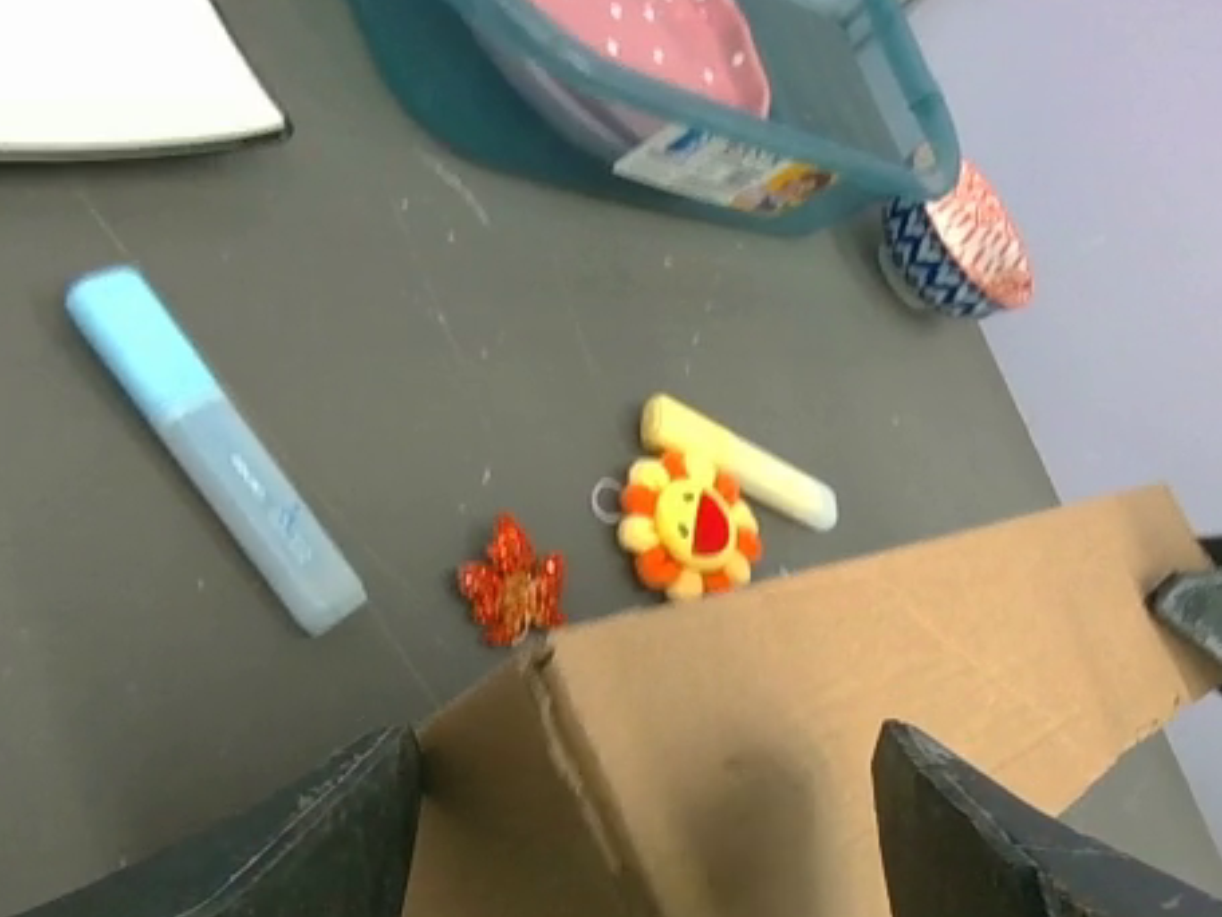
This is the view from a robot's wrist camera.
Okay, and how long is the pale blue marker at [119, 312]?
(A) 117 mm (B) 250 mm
(A) 117 mm
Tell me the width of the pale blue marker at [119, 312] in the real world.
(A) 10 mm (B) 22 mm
(B) 22 mm
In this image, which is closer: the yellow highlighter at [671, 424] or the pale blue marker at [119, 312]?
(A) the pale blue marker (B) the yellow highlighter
(A) the pale blue marker
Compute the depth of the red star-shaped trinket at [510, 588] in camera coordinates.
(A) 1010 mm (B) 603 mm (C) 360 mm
(C) 360 mm
